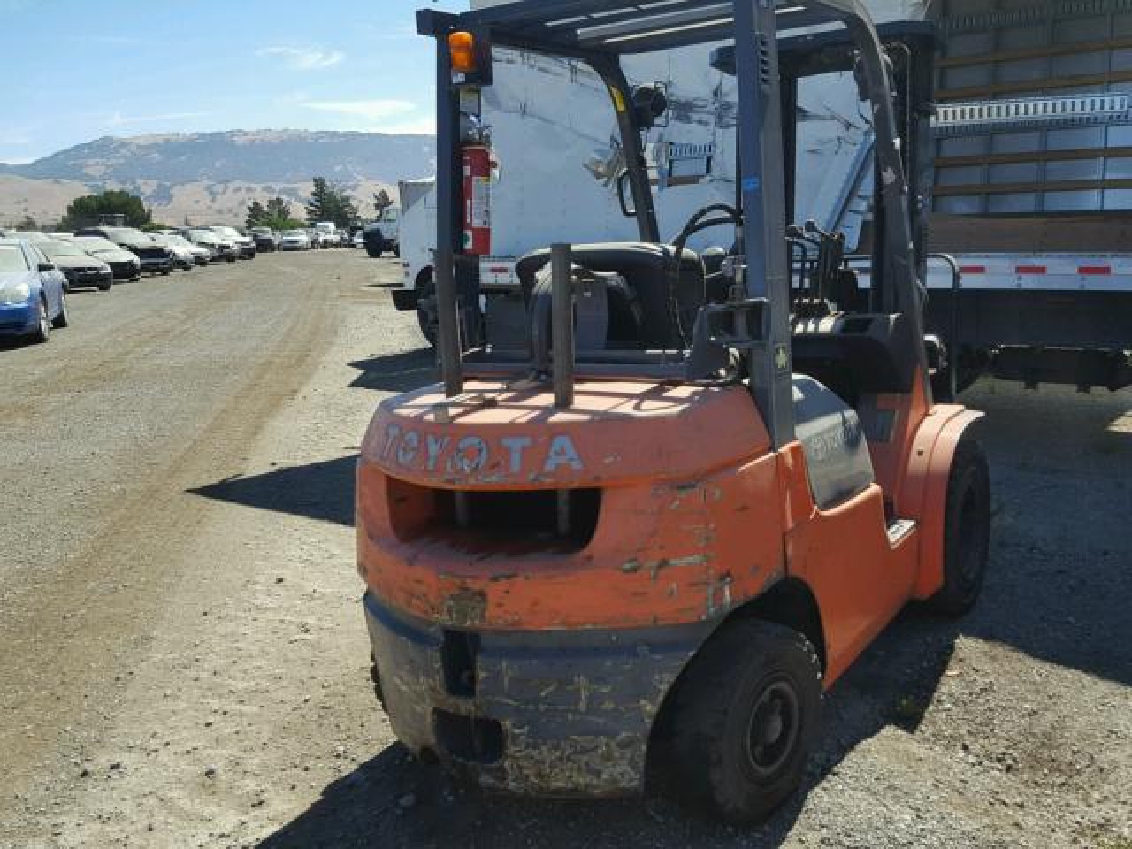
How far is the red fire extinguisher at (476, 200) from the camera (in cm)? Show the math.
Opposite edges: (477, 145), (476, 255)
True size ≈ 37.4 cm
Size in the image = √((477 − 476)² + (255 − 145)²) = 110 px
Focal length ≈ 1030 px
Depth = focal length × true size / size in the image = 1030 × 37.4 / 110 = 350.2 cm
